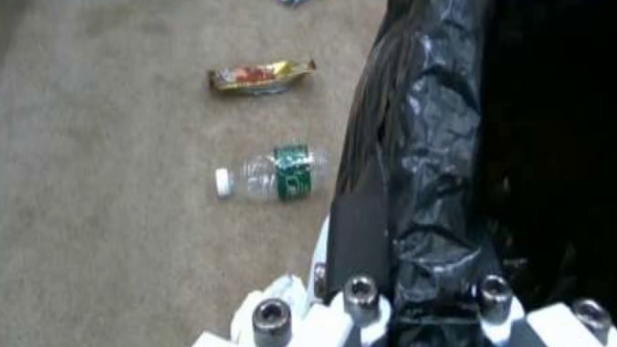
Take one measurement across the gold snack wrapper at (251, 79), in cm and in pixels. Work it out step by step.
Actual span ≈ 18.8 cm
Edges: (210, 85), (311, 72)
Span in the image = √((311 − 210)² + (85 − 72)²) = 102 px
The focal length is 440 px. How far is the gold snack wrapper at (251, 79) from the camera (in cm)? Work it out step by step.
Depth = focal length × actual span ÷ span in the image = 440 × 18.8 ÷ 102 = 81.1 cm
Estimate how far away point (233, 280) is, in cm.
63.1
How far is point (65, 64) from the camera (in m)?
0.78
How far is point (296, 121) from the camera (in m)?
0.82
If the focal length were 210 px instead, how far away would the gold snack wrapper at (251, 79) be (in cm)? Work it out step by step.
Depth = focal length × actual span ÷ span in the image = 210 × 18.8 ÷ 102 = 38.7 cm
